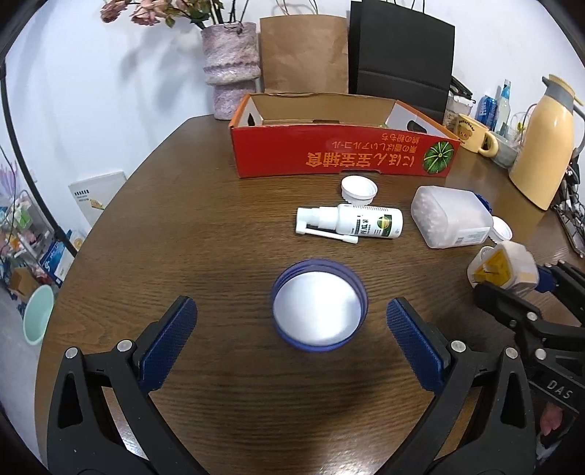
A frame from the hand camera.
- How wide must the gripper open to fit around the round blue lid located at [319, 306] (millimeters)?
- 68 mm.
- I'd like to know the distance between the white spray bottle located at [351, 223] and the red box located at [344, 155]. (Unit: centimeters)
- 11.4 cm.
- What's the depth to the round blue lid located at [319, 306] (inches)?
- 6.1 in.
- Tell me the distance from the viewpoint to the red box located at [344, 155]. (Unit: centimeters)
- 26.1 cm.
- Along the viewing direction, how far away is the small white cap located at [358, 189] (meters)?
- 0.233 m.
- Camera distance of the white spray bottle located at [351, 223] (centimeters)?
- 18.8 cm.
